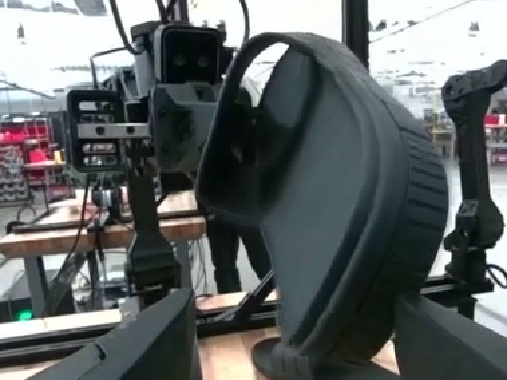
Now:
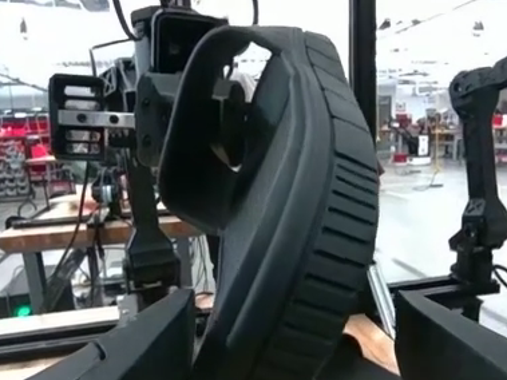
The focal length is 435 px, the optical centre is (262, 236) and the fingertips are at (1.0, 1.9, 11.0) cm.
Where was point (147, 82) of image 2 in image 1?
[162, 92]
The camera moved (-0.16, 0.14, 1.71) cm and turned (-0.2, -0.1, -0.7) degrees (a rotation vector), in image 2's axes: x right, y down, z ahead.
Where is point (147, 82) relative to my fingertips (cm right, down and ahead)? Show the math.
In image 1: (162, 92)
Lens distortion: too large to triangulate
Depth ≈ 28.2 cm
Right of the camera = (x - centre x) · depth / focal length = (147 - 262) · 28.2 / 435 = -7.5 cm
Down from the camera = (y - centre y) · depth / focal length = (82 - 236) · 28.2 / 435 = -10.0 cm
Offset = (right, down, depth) - fingertips = (-7.5, -10.0, 28.2) - (1.0, 1.9, 11.0) = (-8.5, -11.9, 17.2) cm
Would the fingertips close on that exact spot? no
